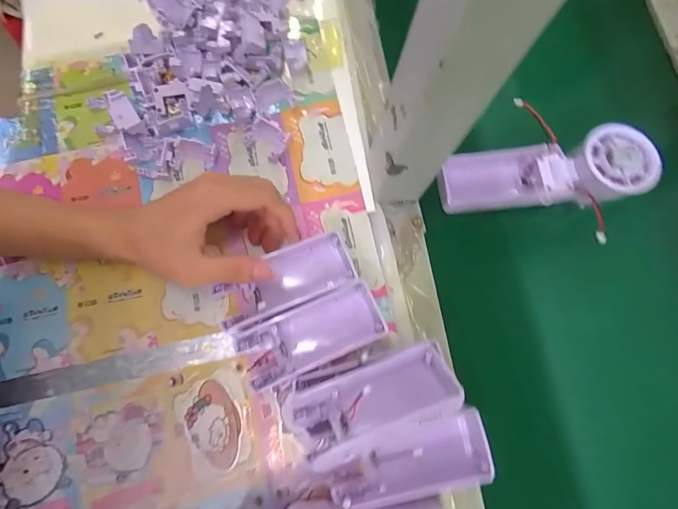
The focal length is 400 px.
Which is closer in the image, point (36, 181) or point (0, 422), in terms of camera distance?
point (0, 422)

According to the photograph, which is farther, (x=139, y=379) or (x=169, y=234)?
(x=139, y=379)

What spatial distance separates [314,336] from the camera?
32.2 cm

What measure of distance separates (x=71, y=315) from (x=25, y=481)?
4.68 inches

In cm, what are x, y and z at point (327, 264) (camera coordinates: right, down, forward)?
(-1.0, 0.8, 32.1)

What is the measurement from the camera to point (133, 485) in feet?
0.953

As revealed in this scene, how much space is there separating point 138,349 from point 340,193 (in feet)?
0.670

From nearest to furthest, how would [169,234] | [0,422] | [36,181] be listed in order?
[169,234] → [0,422] → [36,181]

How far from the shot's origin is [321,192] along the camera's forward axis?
1.130 ft

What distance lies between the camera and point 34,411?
0.295 meters

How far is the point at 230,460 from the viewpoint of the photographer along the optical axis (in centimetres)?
29.8

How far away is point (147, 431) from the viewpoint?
298mm

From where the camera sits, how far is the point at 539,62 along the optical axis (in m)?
0.600

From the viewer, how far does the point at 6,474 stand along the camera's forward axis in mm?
283

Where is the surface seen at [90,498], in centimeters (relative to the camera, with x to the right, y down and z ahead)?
(-17.9, 17.4, 28.6)

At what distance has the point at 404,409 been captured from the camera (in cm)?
30.4

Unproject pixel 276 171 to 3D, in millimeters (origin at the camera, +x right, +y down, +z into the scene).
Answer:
(-55, -73, 347)

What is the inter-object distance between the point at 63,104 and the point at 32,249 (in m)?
0.153

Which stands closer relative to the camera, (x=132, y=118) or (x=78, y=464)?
(x=78, y=464)

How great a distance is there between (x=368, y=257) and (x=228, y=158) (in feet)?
0.496

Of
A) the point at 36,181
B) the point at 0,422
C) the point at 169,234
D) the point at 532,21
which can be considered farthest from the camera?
the point at 36,181

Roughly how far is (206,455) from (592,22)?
66.5 cm

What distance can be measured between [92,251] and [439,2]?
0.271 m
